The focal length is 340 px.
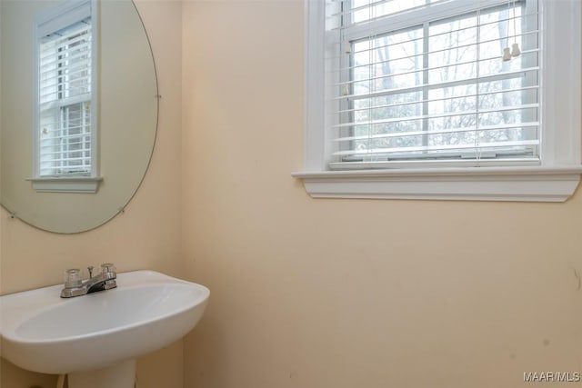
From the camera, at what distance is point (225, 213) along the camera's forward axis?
131 centimetres

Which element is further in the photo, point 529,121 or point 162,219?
point 162,219

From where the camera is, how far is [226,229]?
1307 mm

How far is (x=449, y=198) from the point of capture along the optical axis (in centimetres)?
86

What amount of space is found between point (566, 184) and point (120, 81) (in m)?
1.39

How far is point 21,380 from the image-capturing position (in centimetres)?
100

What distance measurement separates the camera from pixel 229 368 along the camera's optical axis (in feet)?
4.25

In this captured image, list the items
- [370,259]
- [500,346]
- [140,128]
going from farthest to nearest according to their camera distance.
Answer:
[140,128] → [370,259] → [500,346]

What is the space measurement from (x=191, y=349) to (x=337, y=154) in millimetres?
1031

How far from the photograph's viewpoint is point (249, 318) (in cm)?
124

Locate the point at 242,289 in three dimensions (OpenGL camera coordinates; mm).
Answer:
(-182, -358, -1260)

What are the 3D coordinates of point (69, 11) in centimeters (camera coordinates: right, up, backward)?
(-75, 62, -114)

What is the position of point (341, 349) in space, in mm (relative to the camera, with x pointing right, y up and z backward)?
(155, -478, -1033)

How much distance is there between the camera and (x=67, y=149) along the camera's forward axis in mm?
1138

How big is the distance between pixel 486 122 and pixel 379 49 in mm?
388

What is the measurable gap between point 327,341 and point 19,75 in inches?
49.1

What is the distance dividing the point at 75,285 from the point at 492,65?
134 cm

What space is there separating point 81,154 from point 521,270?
53.5 inches

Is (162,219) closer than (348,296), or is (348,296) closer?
(348,296)

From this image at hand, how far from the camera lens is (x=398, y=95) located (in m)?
1.00

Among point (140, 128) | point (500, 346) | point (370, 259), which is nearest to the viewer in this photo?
point (500, 346)

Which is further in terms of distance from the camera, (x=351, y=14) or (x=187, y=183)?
(x=187, y=183)

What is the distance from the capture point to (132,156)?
4.19 feet
